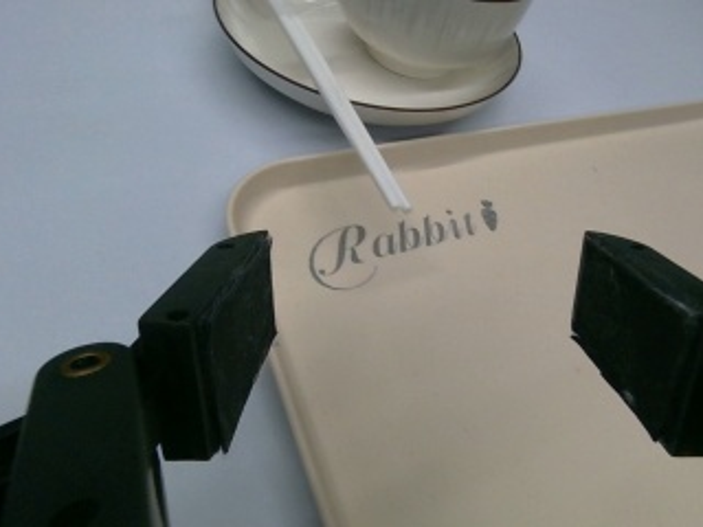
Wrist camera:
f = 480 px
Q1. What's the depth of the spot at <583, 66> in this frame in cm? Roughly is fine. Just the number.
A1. 34

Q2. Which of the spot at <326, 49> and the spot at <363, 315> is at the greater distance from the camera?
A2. spot at <326, 49>

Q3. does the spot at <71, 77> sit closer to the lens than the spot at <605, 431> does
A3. no

